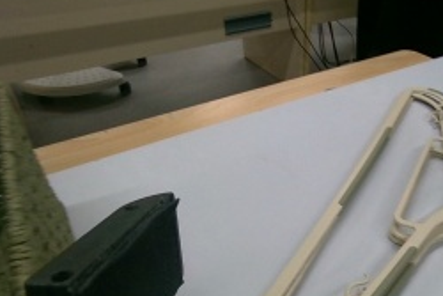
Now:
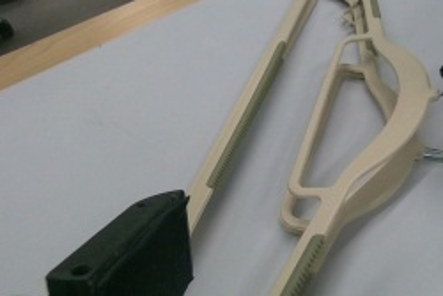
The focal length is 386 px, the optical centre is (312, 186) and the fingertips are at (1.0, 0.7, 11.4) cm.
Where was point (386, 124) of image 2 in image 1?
out of view
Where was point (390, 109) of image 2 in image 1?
out of view
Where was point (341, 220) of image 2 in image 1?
[428, 241]
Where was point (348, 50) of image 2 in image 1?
[435, 144]
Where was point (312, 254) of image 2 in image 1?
[410, 255]
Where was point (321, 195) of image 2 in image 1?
[416, 226]
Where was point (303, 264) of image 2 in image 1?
[405, 259]
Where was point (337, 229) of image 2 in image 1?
[426, 246]
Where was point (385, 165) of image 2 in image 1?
out of view
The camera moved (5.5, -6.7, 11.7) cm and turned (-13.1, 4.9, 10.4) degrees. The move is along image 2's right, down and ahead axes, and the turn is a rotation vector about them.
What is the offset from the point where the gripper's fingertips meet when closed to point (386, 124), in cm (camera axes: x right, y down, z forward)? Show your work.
Same point in image 1: out of view, so can't triangulate
Estimated depth ≈ 23.3 cm
Right of the camera = (x - centre x) * depth / focal length = (386 - 312) * 23.3 / 386 = 4.5 cm
Down from the camera = (y - centre y) * depth / focal length = (124 - 186) * 23.3 / 386 = -3.7 cm
From the fingertips = (right, down, depth) - fingertips = (4.5, -3.7, 23.3) - (1.0, 0.7, 11.4) = (3.5, -4.4, 11.9) cm
Would closing now pinch that exact spot? no
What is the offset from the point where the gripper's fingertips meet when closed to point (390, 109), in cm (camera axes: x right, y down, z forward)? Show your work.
Same point in image 1: out of view, so can't triangulate
Estimated depth ≈ 27.3 cm
Right of the camera = (x - centre x) * depth / focal length = (390 - 312) * 27.3 / 386 = 5.5 cm
Down from the camera = (y - centre y) * depth / focal length = (109 - 186) * 27.3 / 386 = -5.4 cm
From the fingertips = (right, down, depth) - fingertips = (5.5, -5.4, 27.3) - (1.0, 0.7, 11.4) = (4.5, -6.1, 15.9) cm
Would closing now pinch that exact spot? no
